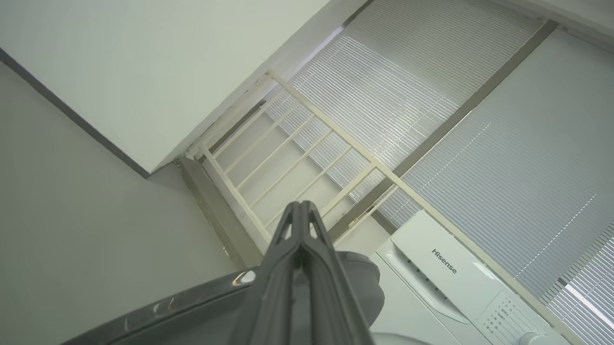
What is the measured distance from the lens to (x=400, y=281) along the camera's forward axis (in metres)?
0.473

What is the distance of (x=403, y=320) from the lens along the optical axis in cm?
45.0

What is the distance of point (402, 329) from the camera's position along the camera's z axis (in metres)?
0.446

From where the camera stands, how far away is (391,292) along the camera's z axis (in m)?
0.472

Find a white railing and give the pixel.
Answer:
[287, 143]
